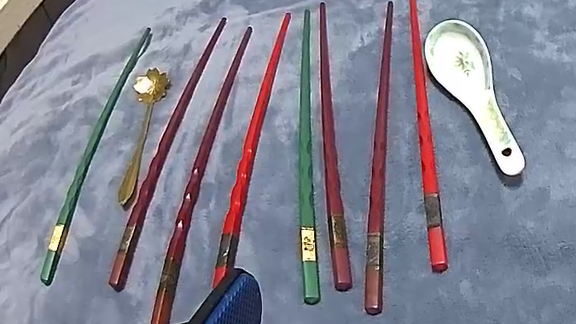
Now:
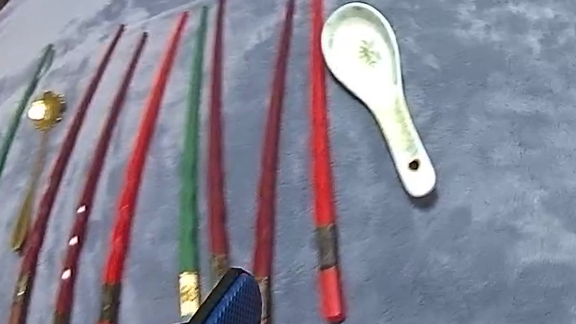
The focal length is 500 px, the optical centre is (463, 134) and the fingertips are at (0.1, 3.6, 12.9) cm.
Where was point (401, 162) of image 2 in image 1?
[496, 149]
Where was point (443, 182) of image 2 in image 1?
[527, 168]
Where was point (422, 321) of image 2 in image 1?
[511, 272]
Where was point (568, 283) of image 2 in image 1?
out of view
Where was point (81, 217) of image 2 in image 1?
[194, 179]
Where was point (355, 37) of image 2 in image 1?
[452, 48]
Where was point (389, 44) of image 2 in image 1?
[482, 56]
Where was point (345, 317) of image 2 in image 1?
[447, 267]
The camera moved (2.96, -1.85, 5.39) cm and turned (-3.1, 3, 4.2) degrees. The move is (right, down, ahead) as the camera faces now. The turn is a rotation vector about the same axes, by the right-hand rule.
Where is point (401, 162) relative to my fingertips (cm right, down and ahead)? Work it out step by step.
Same point in image 1: (496, 149)
Lens distortion: small
Corrected for the turn = (496, 149) rotated by (3.1, -3, -4.2) degrees = (470, 120)
Disparity in x = 470 - 401 = 69 px
Pixels from centre = 470 - 463 = 7 px
Depth = (focal length * move right - pixels from centre * move ahead) / disparity = (500 * 2.96 - 7 * 5.39) / 69 = (1480 - 37.73) / 69 = 1442.27 / 69 = 20.9 cm
Right of the camera = (x - centre x) * depth / focal length = (401 - 463) * 20.9 / 500 = -2.6 cm
Down from the camera = (y - centre y) * depth / focal length = (162 - 134) * 20.9 / 500 = 1.2 cm
From the fingertips = (right, down, depth) - fingertips = (-2.6, 1.2, 20.9) - (0.1, 3.6, 12.9) = (-2.7, -2.4, 8.0) cm
Would the fingertips close on that exact spot? no
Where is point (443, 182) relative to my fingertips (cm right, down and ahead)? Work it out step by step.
Same point in image 1: (527, 168)
Lens distortion: small
Corrected for the turn = (527, 168) rotated by (3.1, -3, -4.2) degrees = (502, 137)
Disparity in x = 502 - 443 = 59 px
Pixels from centre = 502 - 463 = 39 px
Depth = (focal length * move right - pixels from centre * move ahead) / disparity = (500 * 2.96 - 39 * 5.39) / 59 = (1480 - 210.21) / 59 = 1269.79 / 59 = 21.5 cm
Right of the camera = (x - centre x) * depth / focal length = (443 - 463) * 21.5 / 500 = -0.9 cm
Down from the camera = (y - centre y) * depth / focal length = (182 - 134) * 21.5 / 500 = 2.1 cm
From the fingertips = (right, down, depth) - fingertips = (-0.9, 2.1, 21.5) - (0.1, 3.6, 12.9) = (-1.0, -1.5, 8.6) cm
Would the fingertips close on that exact spot? no
